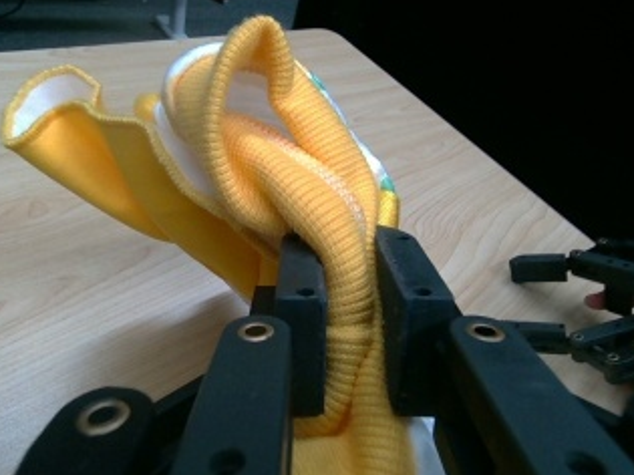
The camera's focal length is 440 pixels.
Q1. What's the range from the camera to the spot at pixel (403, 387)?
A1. Approximately 8.1 cm.

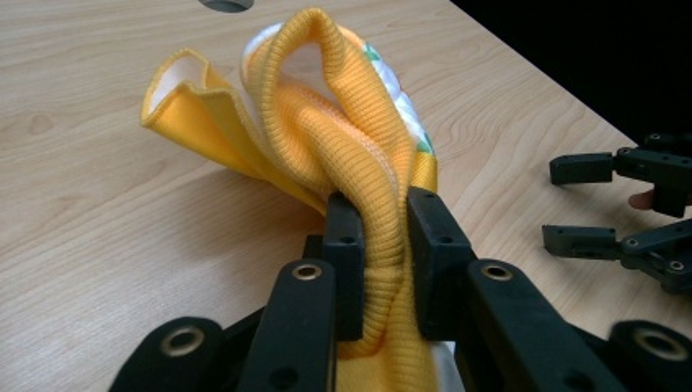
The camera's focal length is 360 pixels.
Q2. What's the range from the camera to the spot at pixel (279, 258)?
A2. Approximately 19.4 cm.

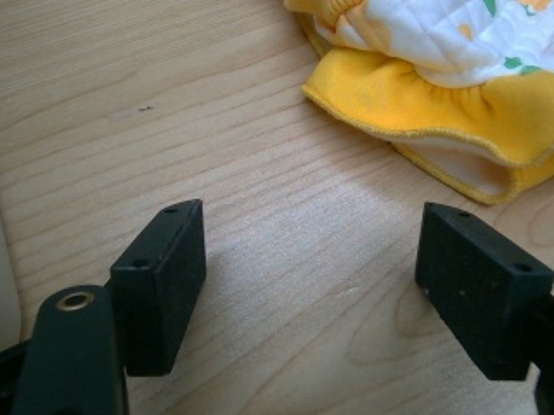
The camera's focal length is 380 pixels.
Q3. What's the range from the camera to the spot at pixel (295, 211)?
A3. Approximately 11.8 cm.

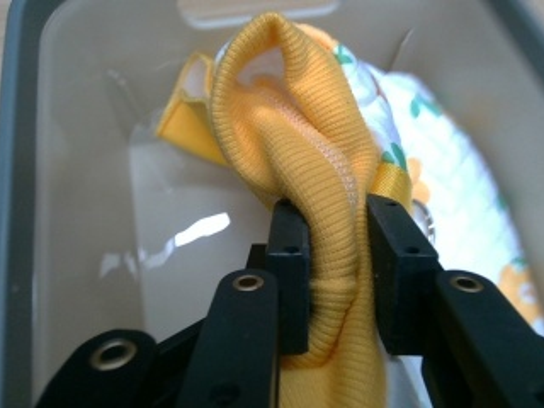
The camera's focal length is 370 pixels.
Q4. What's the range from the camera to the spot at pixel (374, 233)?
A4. Approximately 8.6 cm.

